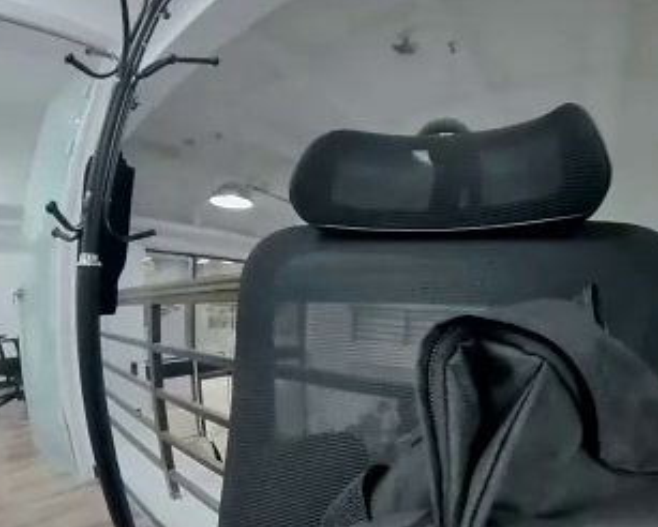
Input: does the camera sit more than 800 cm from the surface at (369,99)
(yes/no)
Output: No.
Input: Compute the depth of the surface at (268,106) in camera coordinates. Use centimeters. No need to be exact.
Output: It's about 381 cm away.
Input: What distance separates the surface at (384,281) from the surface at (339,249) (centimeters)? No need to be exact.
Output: 8 cm or so.
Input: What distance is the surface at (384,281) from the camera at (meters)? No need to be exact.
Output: It's about 0.35 m away.
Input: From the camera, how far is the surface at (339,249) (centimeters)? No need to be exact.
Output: The surface at (339,249) sits about 40 cm away.
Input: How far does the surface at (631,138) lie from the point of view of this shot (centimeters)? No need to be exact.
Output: The depth is 275 cm.
